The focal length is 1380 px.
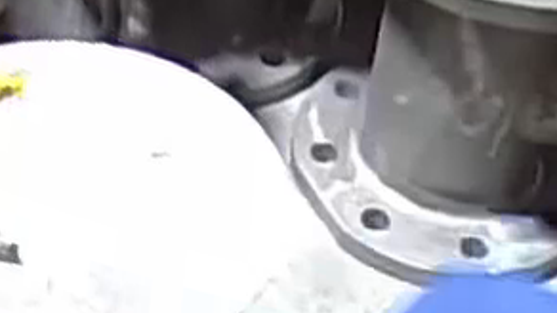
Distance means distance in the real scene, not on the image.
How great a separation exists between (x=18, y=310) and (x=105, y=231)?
0.05 m

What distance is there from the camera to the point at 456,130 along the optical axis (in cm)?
83.1

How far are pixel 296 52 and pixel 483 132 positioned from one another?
19.0cm

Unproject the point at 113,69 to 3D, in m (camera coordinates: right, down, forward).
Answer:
(-0.069, -0.036, 0.576)

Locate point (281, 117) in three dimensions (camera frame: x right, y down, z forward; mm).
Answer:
(2, -26, 922)

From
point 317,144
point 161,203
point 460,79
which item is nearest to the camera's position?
point 161,203

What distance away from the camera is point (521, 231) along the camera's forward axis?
2.838 ft

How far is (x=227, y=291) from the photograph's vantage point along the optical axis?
20.23 inches

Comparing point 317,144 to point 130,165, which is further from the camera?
point 317,144

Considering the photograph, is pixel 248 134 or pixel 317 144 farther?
pixel 317 144

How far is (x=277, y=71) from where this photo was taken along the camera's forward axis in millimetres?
933

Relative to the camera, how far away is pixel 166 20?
927 mm

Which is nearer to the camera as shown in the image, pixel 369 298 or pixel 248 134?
pixel 248 134

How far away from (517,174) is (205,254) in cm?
38.4

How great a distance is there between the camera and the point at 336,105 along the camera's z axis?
949 millimetres

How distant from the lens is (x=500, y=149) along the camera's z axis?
84.2cm

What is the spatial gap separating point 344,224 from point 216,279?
34.3cm

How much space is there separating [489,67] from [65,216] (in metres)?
0.34

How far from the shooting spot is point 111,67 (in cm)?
57.6

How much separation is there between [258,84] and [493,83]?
19.9 cm

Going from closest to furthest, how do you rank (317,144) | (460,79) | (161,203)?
(161,203) → (460,79) → (317,144)

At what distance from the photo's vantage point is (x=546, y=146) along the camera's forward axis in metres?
0.84

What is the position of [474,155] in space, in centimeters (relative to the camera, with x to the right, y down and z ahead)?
(11.9, -0.1, 84.5)
